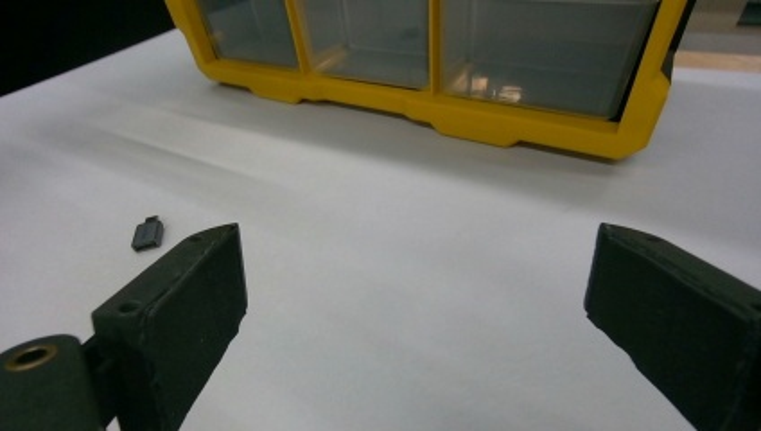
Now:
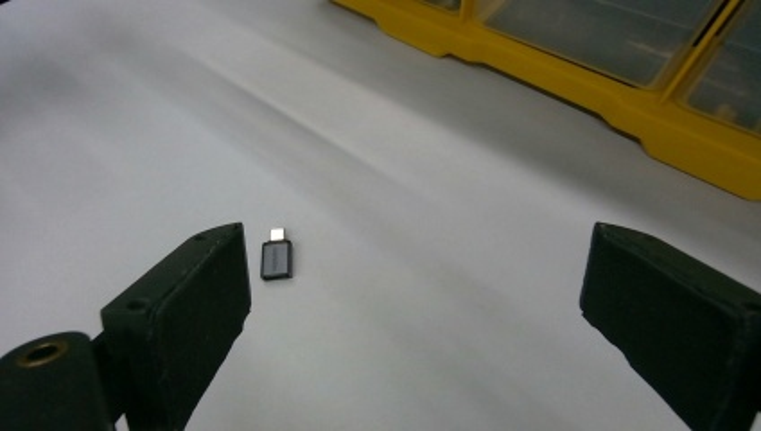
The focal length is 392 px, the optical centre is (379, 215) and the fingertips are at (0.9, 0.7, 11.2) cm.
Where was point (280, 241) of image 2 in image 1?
[151, 221]
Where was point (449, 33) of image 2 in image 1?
[297, 82]
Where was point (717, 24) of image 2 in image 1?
[431, 38]
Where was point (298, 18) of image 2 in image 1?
[194, 97]
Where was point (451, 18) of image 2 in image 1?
[296, 74]
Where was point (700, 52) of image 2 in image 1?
[435, 57]
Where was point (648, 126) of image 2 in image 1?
[430, 111]
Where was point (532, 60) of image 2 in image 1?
[351, 88]
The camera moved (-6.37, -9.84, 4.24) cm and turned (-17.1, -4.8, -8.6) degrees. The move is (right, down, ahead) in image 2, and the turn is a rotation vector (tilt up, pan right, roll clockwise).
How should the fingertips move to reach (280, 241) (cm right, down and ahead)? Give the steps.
In image 1: (151, 221)
Lens distortion: small
With the camera's turn undone = (151, 221) rotated by (17.1, 4.8, 8.6) degrees = (193, 71)
Parallax in y = 71 − 241 = -170 px
Pixels from centre = 71 − 215 = -144 px
Depth = (focal length × move down − pixels from centre × move ahead) ÷ parallax = (392 × (-9.84) − (-144) × 4.24) ÷ (-170) = (-3857.28 − (-610.56)) ÷ (-170) = -3246.72 ÷ (-170) = 19.1 cm
Right of the camera = (x − centre x) × depth ÷ focal length = (280 − 379) × 19.1 ÷ 392 = -4.8 cm
Down from the camera = (y − centre y) × depth ÷ focal length = (241 − 215) × 19.1 ÷ 392 = 1.3 cm
From the fingertips = (right, down, depth) − fingertips = (-4.8, 1.3, 19.1) − (0.9, 0.7, 11.2) = (-5.7, 0.6, 7.9) cm
Between the fingers? no
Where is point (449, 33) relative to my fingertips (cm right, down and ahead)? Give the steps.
In image 1: (297, 82)
Lens distortion: small
With the camera's turn undone = (297, 82) rotated by (17.1, 4.8, 8.6) degrees = (354, -76)
Parallax in y = -76 − 33 = -109 px
Pixels from centre = -76 − 215 = -291 px
Depth = (focal length × move down − pixels from centre × move ahead) ÷ parallax = (392 × (-9.84) − (-291) × 4.24) ÷ (-109) = (-3857.28 − (-1233.84)) ÷ (-109) = -2623.44 ÷ (-109) = 24.1 cm
Right of the camera = (x − centre x) × depth ÷ focal length = (449 − 379) × 24.1 ÷ 392 = 4.3 cm
Down from the camera = (y − centre y) × depth ÷ focal length = (33 − 215) × 24.1 ÷ 392 = -11.2 cm
From the fingertips = (right, down, depth) − fingertips = (4.3, -11.2, 24.1) − (0.9, 0.7, 11.2) = (3.4, -11.9, 12.9) cm
Between the fingers? no
